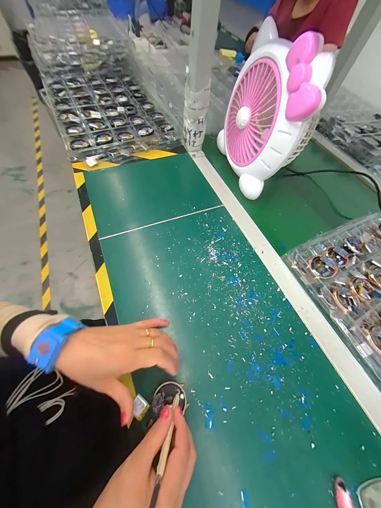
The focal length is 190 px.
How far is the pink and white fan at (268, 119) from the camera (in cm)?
41.5
